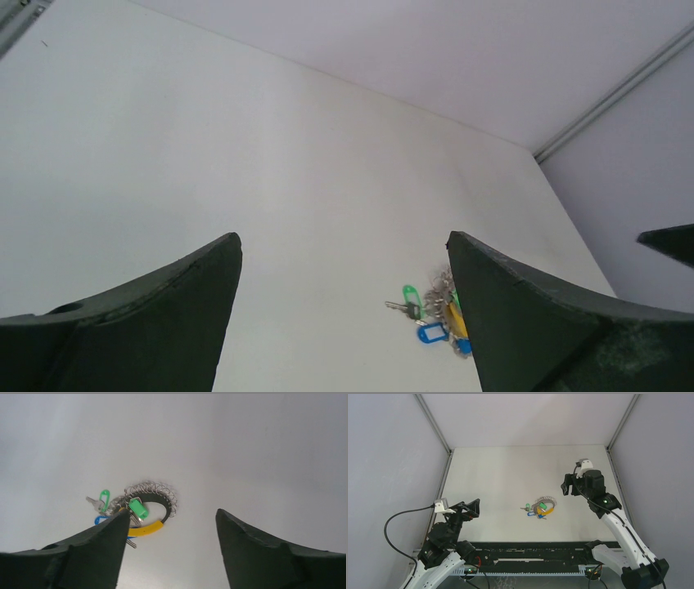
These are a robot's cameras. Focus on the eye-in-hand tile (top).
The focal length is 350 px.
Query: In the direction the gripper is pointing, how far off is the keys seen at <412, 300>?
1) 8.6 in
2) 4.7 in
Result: 2
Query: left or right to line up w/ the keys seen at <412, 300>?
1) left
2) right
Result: 2
